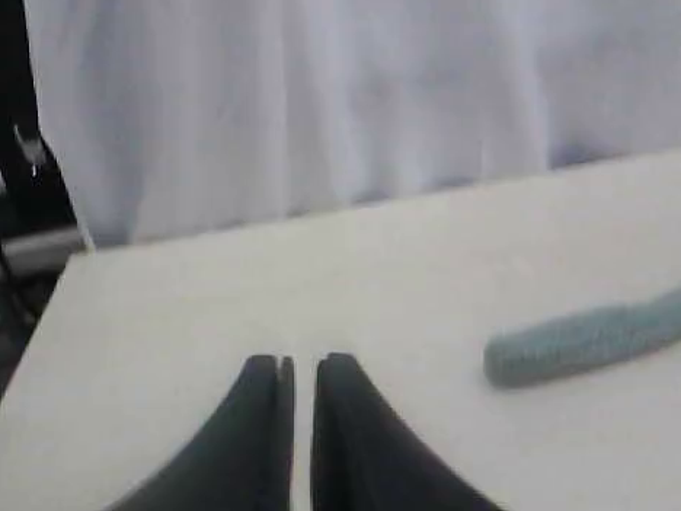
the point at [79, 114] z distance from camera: 64 centimetres
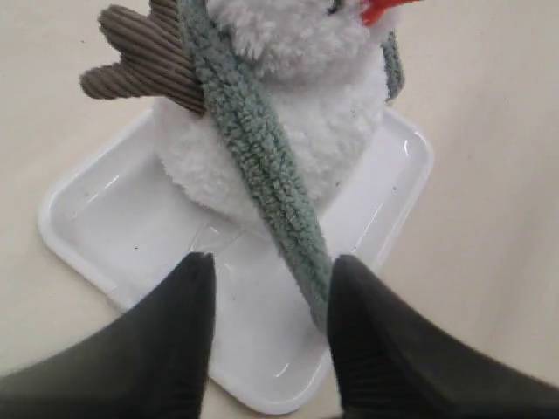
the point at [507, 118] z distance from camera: 43 centimetres
